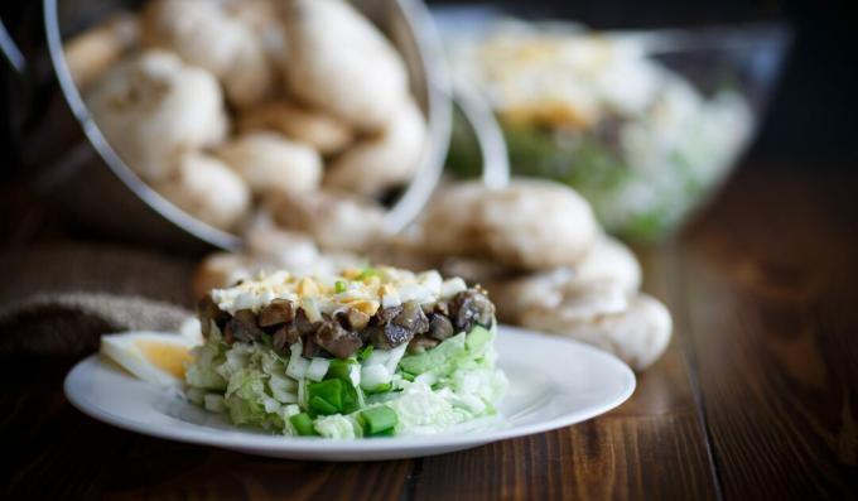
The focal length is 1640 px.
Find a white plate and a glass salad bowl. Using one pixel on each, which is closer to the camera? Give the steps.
White plate: at (525, 408), depth ≈ 58.5 cm
Glass salad bowl: at (616, 107), depth ≈ 88.1 cm
Depths: 58.5 < 88.1
Closer to the camera: white plate
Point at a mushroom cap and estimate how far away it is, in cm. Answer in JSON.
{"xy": [158, 111], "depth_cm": 74.3}
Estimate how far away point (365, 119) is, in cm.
80.8
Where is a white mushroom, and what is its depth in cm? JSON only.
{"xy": [615, 330], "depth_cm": 65.3}
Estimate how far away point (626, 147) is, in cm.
87.7
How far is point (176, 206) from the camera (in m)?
0.77
